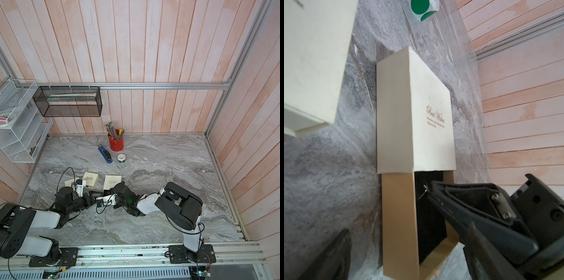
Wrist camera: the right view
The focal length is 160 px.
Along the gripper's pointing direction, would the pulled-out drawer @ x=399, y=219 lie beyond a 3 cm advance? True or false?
False

